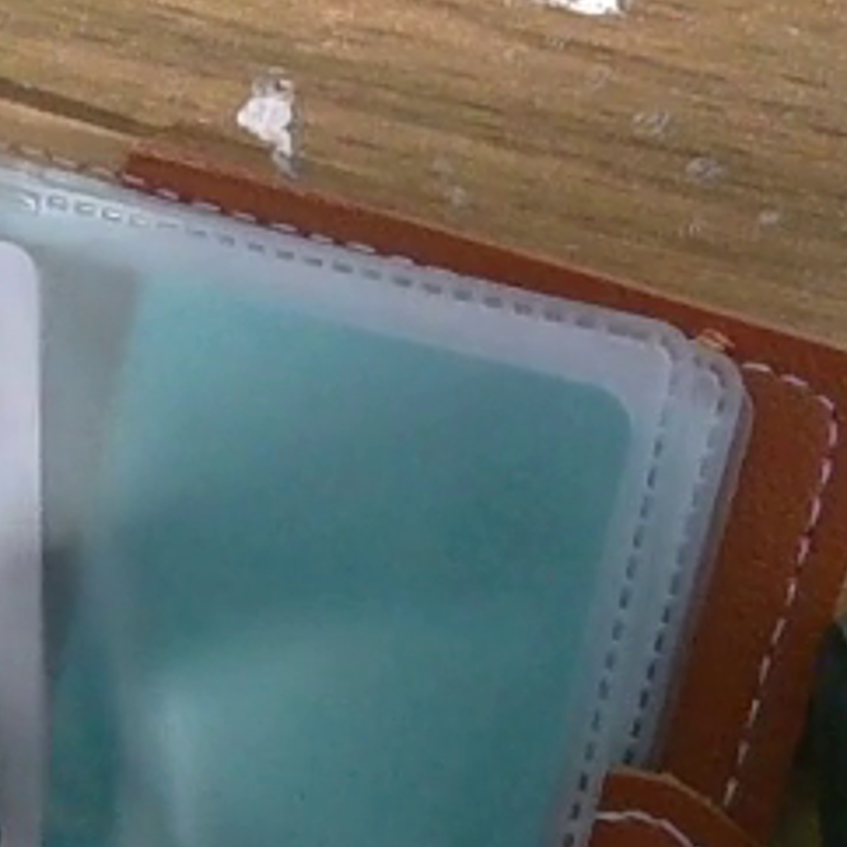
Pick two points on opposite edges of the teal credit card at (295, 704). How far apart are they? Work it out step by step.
Real size ≈ 3.7 cm
Edge pixels: (56, 671), (583, 745)
Size in pixels = sqrt((583 - 56)^2 + (745 - 671)^2) = 532 px
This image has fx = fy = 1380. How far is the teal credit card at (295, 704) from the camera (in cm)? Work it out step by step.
Distance = focal length * real size / size in pixels = 1380 * 3.7 / 532 = 9.6 cm
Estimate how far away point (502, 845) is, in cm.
9.3
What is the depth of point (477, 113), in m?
0.102
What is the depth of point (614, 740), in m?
0.092
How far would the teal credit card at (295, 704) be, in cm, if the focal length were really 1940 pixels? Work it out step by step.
Distance = focal length * real size / size in pixels = 1940 * 3.7 / 532 = 13.5 cm
